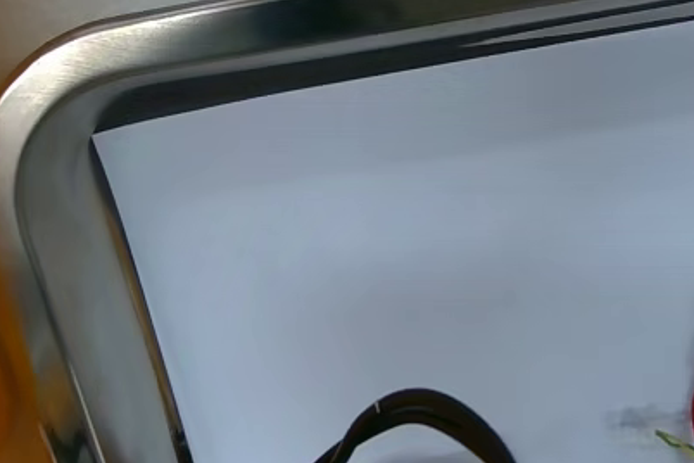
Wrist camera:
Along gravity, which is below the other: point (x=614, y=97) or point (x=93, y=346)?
point (x=614, y=97)

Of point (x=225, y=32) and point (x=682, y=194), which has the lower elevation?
point (x=682, y=194)

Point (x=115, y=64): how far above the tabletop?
29 mm

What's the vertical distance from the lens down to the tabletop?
163 mm

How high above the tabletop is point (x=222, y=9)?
28 mm

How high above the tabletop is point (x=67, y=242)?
19 mm

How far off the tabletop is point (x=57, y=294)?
25 mm

